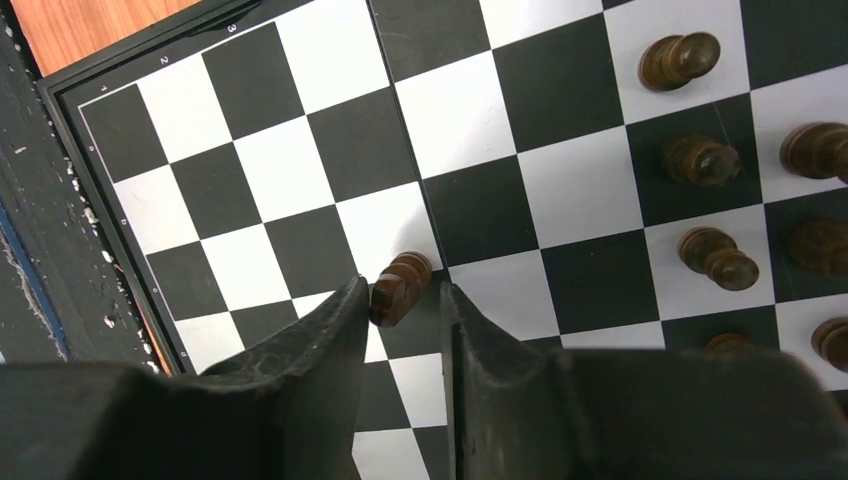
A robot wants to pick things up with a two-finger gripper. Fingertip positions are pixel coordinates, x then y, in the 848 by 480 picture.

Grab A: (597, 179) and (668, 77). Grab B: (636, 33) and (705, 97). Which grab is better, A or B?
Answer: B

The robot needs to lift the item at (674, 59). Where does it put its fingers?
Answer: [[607, 86], [735, 37]]

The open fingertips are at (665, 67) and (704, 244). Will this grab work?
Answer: No

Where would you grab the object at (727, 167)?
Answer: [[618, 166], [769, 152]]

